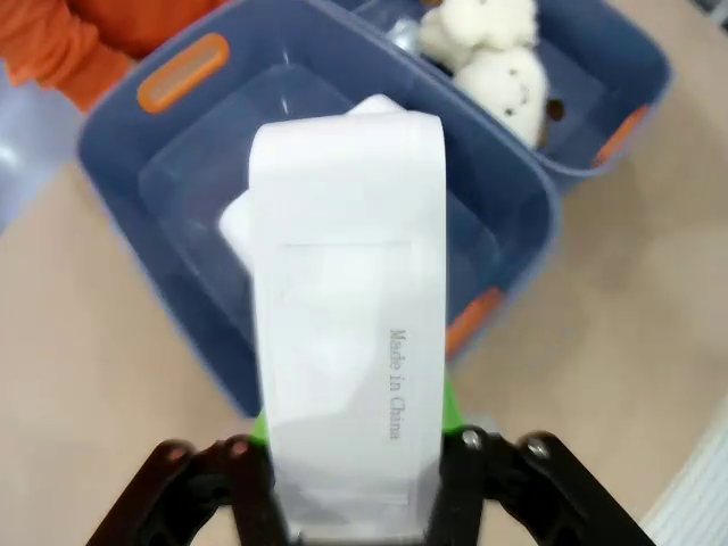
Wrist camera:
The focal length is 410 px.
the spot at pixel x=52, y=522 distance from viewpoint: 25 centimeters
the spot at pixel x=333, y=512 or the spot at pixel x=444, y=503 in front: the spot at pixel x=444, y=503
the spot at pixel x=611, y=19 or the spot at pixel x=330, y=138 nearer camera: the spot at pixel x=330, y=138
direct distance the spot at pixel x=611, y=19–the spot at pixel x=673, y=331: 27 centimeters
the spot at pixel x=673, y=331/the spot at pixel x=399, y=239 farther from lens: the spot at pixel x=673, y=331
